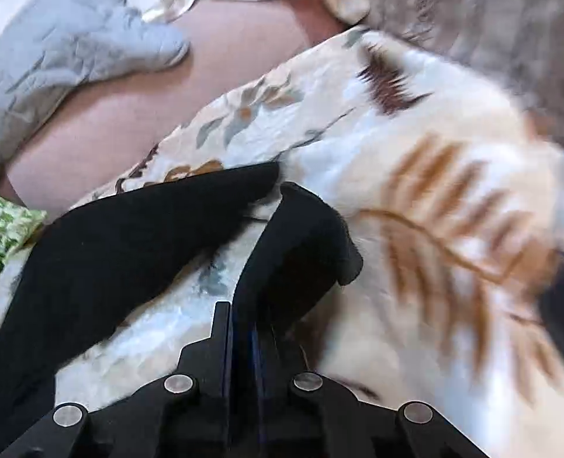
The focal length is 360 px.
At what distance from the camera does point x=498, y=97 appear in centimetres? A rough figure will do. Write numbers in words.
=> Seventeen centimetres.
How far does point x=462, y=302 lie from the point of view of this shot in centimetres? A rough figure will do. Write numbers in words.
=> Fourteen centimetres.
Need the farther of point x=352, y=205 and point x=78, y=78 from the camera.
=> Point x=78, y=78.
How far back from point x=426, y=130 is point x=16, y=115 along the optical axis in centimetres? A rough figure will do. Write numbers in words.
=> Twenty-nine centimetres.
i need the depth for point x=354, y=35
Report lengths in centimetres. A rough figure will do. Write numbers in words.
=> Forty-seven centimetres.
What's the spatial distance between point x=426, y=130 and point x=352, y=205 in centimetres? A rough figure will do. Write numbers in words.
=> Six centimetres.
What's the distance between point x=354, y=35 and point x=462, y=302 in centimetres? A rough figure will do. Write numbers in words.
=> Forty-five centimetres.
